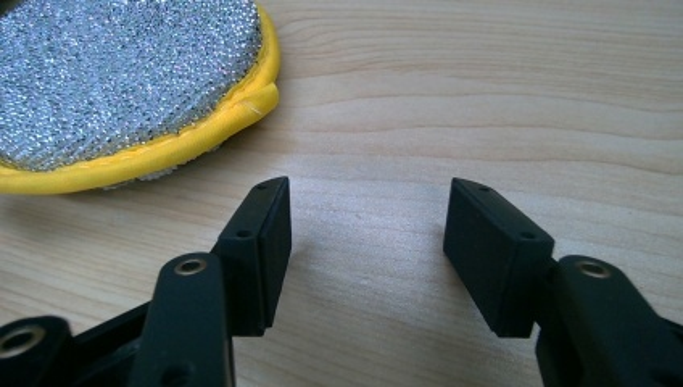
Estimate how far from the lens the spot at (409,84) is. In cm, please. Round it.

About 14 centimeters from the camera.

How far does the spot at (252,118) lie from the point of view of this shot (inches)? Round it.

About 5 inches.

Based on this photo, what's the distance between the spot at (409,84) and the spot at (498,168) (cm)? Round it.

Roughly 5 centimeters in a straight line.

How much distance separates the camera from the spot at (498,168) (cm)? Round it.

Close to 12 centimeters.

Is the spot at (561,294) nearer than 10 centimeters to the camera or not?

Yes.

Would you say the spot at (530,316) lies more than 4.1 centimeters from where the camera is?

Yes.

